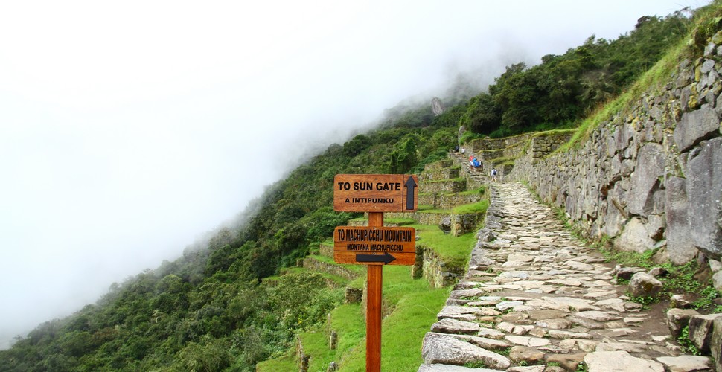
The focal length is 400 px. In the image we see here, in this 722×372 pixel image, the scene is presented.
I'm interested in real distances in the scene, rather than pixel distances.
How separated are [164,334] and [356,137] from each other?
3725 centimetres

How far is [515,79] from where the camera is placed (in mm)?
26234

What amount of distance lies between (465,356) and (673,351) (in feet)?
4.05

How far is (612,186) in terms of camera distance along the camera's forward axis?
554 centimetres

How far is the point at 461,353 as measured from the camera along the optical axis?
267 cm

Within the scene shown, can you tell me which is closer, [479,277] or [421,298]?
[479,277]

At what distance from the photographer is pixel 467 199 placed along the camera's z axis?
16422 millimetres

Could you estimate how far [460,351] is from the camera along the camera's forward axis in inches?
106

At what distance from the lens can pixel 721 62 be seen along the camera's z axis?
310 centimetres

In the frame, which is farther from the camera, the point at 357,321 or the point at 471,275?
the point at 357,321

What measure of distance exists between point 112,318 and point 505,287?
1518 inches

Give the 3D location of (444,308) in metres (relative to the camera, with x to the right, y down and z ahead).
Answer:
(0.77, 1.12, 3.70)

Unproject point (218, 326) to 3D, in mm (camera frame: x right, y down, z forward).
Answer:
(-8095, 7969, 22984)

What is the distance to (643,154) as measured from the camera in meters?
4.48

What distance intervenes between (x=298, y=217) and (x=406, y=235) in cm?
3615

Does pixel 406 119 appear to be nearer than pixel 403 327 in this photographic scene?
No

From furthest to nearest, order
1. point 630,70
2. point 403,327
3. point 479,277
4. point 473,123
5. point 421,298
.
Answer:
point 473,123 > point 630,70 > point 421,298 > point 403,327 > point 479,277

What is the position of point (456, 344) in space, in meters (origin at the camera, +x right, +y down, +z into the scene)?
(0.66, 1.09, 2.78)

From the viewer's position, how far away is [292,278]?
795 inches

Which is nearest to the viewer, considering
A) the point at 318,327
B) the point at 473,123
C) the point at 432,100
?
the point at 318,327

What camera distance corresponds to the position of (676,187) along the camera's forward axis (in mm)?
3600

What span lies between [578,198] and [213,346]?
1593 cm

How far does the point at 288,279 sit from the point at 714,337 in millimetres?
19399
